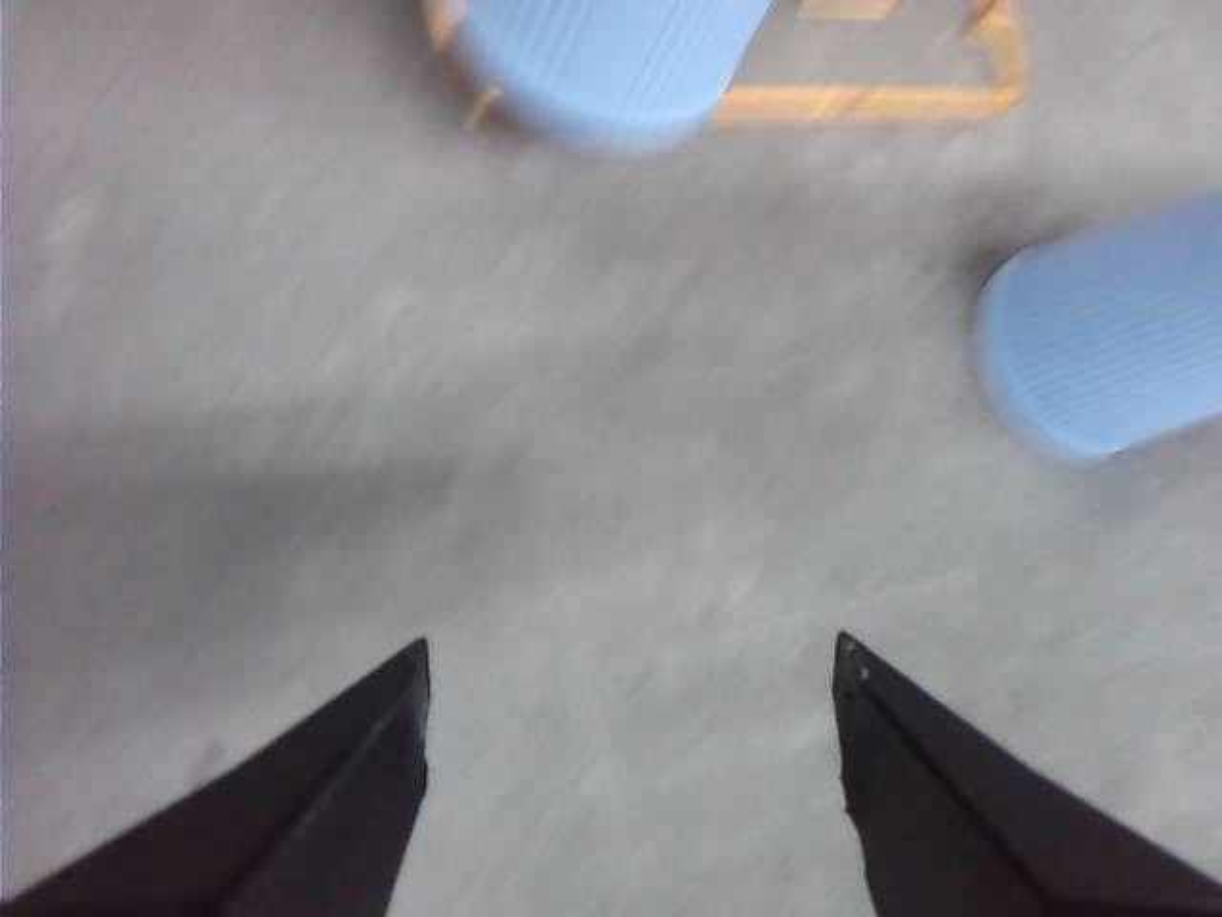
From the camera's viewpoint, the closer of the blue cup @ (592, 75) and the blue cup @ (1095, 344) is the blue cup @ (592, 75).
